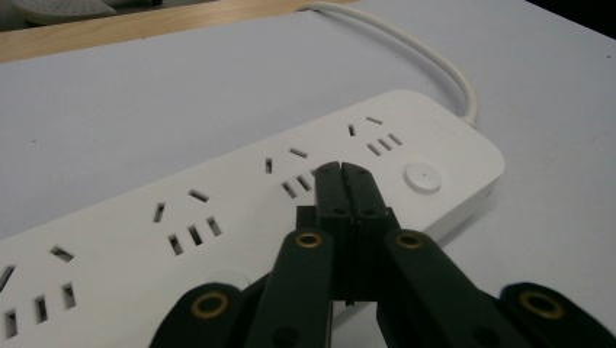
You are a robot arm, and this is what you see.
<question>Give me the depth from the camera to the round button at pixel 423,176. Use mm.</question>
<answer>124</answer>
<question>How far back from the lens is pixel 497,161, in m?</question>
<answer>0.135</answer>
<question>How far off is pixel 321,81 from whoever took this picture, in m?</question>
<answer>0.217</answer>
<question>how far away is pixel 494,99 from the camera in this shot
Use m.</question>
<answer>0.221</answer>
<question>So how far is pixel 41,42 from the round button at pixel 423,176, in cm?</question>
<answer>31.2</answer>
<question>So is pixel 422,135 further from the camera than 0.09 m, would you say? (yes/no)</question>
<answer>yes</answer>
